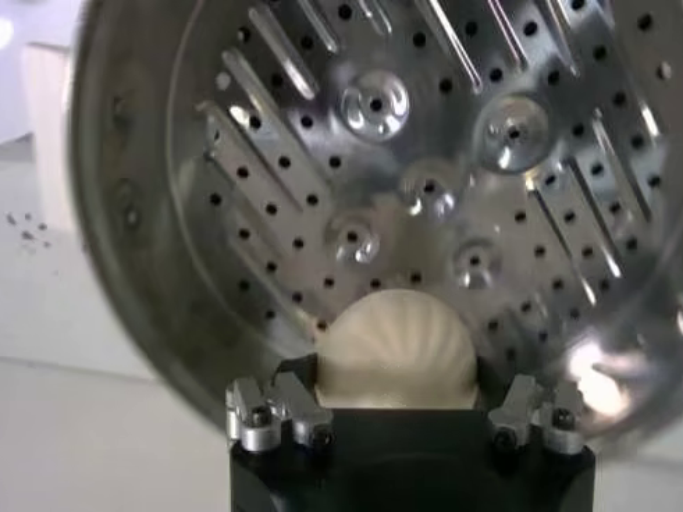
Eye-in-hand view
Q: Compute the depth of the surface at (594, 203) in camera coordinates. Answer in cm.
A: Estimated at 23.8 centimeters.
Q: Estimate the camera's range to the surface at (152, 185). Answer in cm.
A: Depth: 23.3 centimeters.
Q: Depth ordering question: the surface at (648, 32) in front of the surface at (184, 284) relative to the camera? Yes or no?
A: yes
